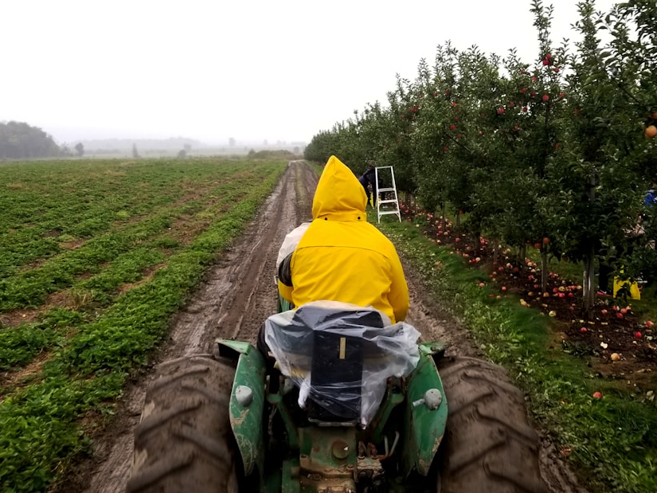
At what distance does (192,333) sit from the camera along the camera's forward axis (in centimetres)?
714

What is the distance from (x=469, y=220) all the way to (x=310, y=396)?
8981 millimetres

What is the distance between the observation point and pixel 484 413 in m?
2.49

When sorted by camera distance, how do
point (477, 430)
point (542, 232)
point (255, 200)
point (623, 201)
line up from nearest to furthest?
1. point (477, 430)
2. point (623, 201)
3. point (542, 232)
4. point (255, 200)

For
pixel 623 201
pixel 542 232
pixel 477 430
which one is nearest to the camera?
pixel 477 430

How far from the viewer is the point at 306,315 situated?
241 cm

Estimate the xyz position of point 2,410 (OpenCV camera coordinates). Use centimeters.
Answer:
(-331, 167, 479)

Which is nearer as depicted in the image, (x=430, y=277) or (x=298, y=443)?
(x=298, y=443)

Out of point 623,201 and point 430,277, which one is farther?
point 430,277

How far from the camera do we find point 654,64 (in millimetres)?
4415

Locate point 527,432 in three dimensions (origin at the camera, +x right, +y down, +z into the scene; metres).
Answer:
(1.06, 0.99, 2.46)

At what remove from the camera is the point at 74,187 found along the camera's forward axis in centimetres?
2581

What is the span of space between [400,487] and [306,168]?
164 feet

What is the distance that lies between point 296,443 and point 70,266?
924 cm

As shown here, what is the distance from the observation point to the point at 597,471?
404cm

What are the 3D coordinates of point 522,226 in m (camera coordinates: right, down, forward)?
(3.18, -0.33, 7.50)

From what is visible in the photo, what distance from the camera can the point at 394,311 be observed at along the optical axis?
125 inches

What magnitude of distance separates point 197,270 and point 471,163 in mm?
6282

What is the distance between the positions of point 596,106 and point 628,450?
4.04m

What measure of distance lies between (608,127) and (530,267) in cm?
513

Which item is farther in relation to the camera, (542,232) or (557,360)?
(542,232)

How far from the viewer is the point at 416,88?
1666 cm

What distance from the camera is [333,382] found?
2.34m
